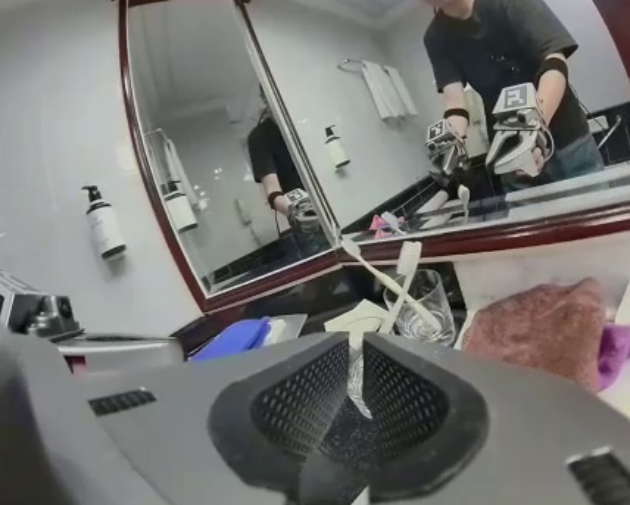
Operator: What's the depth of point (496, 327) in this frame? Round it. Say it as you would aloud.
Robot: Twenty centimetres.
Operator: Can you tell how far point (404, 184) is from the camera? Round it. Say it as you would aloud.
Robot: One hundred thirteen centimetres.
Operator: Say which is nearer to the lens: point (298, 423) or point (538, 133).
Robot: Point (298, 423).
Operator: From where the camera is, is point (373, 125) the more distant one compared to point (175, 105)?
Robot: No.
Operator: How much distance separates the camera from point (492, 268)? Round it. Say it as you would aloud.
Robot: Twenty-two centimetres.
